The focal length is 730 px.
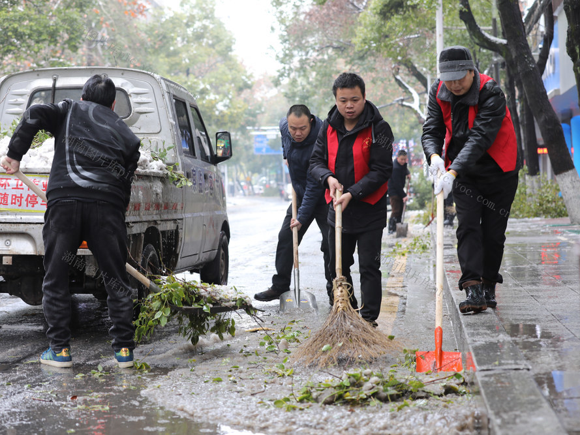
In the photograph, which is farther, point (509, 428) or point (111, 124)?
point (111, 124)

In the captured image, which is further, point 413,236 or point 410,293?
point 413,236

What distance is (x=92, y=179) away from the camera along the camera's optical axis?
469 cm

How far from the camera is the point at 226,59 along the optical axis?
4572 cm

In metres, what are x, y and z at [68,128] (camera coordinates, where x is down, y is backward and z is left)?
(-0.57, -4.69, 1.42)

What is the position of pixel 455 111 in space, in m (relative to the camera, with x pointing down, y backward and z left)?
(-0.71, -4.81, -1.10)

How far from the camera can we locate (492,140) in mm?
4607

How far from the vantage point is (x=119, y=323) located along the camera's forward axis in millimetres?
4762

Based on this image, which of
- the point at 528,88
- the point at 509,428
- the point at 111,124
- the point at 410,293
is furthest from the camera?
the point at 528,88

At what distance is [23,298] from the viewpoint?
5529mm

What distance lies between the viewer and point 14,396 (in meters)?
4.00

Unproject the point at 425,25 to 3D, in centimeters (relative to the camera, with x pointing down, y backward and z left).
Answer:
(-612, -2308, -433)

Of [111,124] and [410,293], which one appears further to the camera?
[410,293]

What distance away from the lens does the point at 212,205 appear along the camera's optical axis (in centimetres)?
773

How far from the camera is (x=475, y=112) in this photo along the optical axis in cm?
473

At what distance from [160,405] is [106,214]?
1451 millimetres

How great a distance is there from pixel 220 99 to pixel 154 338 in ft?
115

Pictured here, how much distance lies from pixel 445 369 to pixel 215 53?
41.9 metres

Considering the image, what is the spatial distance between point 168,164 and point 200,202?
89cm

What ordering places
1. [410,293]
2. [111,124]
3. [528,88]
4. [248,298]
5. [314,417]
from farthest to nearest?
[528,88] → [410,293] → [248,298] → [111,124] → [314,417]

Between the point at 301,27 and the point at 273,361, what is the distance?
29.7 m

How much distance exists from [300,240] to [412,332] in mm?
1821

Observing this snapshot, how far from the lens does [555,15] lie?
2219 centimetres
